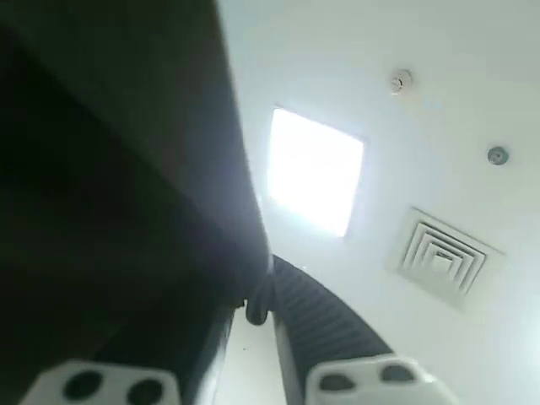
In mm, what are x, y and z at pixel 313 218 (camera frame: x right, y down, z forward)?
(196, 83, 2067)

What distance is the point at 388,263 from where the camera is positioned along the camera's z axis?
6.162 feet

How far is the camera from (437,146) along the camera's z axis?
1467 millimetres

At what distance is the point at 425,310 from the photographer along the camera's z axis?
73.26 inches

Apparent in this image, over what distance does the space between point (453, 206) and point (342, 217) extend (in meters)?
0.55

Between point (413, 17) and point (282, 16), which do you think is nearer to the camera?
point (413, 17)

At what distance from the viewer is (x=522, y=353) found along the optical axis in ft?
5.36

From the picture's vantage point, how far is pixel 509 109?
1259mm

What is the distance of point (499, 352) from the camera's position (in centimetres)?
170.1

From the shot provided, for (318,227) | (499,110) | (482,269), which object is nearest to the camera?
(499,110)

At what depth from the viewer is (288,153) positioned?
1.97m

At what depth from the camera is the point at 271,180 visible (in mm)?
2152

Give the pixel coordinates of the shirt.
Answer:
[110,186]

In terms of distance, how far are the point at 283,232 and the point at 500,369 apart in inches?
49.71

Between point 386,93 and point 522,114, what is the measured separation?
0.48 m

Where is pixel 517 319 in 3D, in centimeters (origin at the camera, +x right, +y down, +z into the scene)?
(99.3, 48.2, 157.6)

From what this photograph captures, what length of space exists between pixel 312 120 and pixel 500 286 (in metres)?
1.07

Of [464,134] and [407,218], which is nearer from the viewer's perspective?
[464,134]
